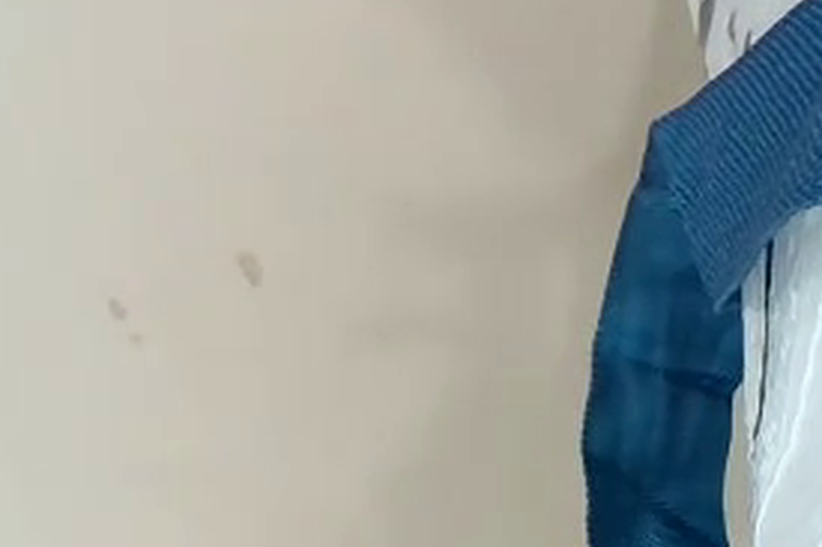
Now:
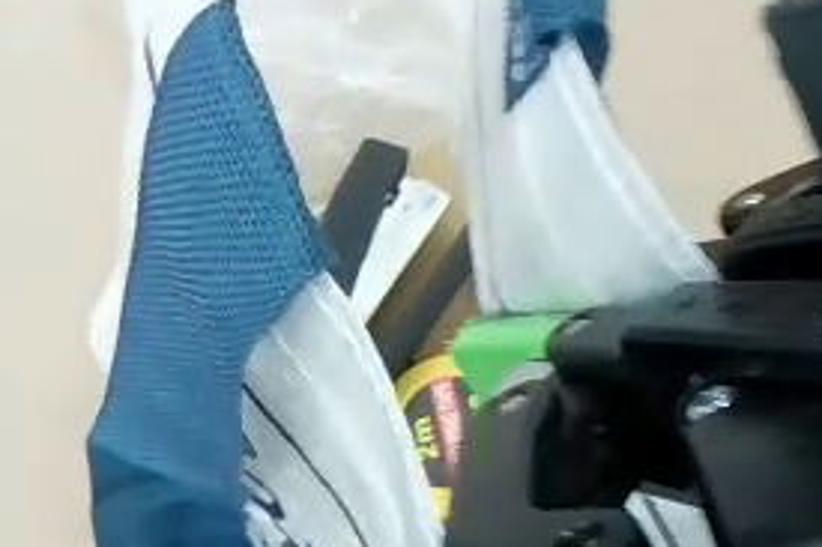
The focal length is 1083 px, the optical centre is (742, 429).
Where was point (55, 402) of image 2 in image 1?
out of view
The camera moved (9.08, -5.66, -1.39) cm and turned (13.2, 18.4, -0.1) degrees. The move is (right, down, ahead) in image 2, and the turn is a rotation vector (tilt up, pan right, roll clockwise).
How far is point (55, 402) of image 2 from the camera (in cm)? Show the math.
In image 1: out of view, so can't triangulate
Depth: about 34.7 cm
